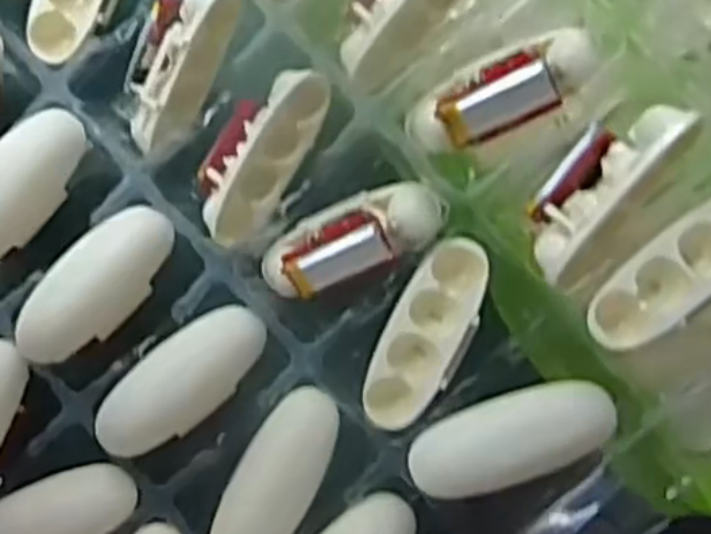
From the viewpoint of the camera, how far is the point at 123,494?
1.018 ft

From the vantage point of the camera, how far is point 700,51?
369 millimetres

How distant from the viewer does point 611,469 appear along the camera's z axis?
11.53 inches

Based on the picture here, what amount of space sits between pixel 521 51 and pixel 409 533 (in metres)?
0.16

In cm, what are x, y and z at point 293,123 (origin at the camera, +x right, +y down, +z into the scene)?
(-2.2, -4.9, 32.2)

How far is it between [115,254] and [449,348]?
0.390 ft

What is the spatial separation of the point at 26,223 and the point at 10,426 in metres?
0.07

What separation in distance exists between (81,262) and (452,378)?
5.20 inches

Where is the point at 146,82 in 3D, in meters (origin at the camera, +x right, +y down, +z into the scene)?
(-0.073, -0.064, 0.322)

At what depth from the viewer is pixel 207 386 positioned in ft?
1.04

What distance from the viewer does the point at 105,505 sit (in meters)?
0.31

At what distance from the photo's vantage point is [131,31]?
1.086 ft

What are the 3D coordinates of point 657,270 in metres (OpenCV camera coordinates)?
(0.095, 0.002, 0.309)

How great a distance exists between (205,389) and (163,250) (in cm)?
5.2

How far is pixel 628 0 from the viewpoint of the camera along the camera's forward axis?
371 millimetres

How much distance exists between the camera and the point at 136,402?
306mm

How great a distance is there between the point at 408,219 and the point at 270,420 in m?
0.08

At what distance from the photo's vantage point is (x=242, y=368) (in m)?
0.32
